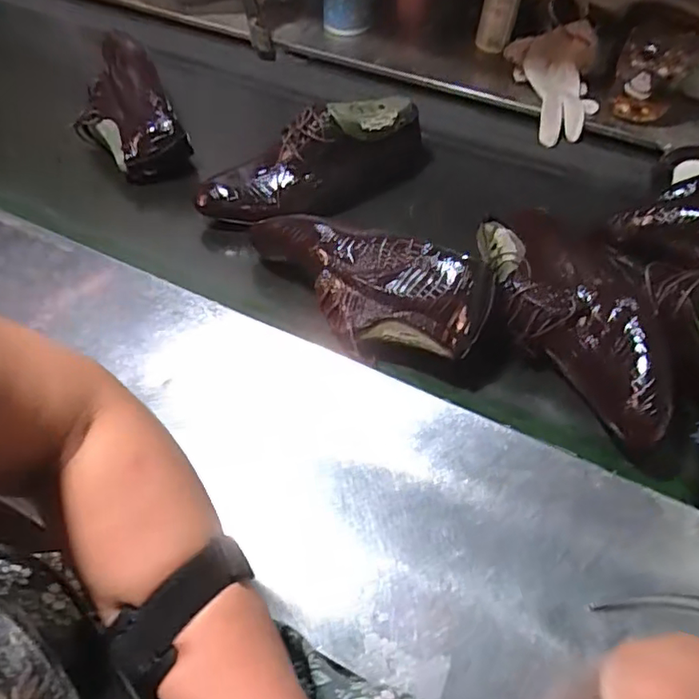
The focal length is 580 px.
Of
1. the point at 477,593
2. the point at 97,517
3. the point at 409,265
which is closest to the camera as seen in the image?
the point at 97,517

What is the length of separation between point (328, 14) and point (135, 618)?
0.915 m

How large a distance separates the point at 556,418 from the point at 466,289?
0.147 meters

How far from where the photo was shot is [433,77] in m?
0.841

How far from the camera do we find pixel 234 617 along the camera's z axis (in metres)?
0.276

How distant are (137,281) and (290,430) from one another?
228mm

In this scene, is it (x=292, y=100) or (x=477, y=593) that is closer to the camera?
(x=477, y=593)

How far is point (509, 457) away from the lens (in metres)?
0.482

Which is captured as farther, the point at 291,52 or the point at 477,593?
the point at 291,52

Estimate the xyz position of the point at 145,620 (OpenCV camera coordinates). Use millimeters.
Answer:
(-96, 127, 274)

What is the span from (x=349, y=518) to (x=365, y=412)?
91 millimetres

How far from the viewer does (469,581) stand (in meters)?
0.435

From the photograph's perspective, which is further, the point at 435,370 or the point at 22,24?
the point at 22,24

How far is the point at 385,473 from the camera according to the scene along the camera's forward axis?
480 millimetres

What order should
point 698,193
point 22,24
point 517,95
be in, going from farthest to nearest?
point 22,24, point 517,95, point 698,193

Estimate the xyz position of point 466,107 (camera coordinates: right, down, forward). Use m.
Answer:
(0.163, -0.337, 0.812)

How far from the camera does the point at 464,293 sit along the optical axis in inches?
20.27

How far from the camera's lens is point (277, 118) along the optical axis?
88.6cm

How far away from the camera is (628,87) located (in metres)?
0.745

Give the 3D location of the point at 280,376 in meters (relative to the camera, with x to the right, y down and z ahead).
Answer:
(-0.063, 0.024, 0.531)

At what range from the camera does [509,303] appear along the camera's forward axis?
546 mm

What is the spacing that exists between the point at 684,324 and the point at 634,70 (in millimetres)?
425

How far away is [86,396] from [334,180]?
0.518m
